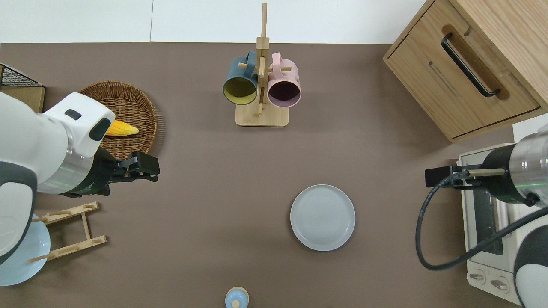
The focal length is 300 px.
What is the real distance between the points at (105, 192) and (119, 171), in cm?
11.9
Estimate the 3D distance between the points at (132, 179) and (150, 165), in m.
0.037
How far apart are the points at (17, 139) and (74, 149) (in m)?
0.070
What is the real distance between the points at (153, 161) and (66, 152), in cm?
16.5
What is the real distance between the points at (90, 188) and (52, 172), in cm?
8.4
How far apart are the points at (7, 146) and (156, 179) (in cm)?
27.4
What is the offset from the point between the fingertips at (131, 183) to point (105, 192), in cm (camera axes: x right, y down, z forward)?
-4.1, 1.4, -1.2
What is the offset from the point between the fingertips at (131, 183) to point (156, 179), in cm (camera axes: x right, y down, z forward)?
4.9, -0.8, -1.0
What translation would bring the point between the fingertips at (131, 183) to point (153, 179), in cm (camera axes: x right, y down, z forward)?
4.8, -1.0, -2.2
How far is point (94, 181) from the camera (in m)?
0.404
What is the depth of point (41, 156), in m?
0.310
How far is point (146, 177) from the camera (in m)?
0.502
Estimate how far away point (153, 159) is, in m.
0.492
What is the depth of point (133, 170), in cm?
48.5
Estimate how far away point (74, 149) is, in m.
0.346
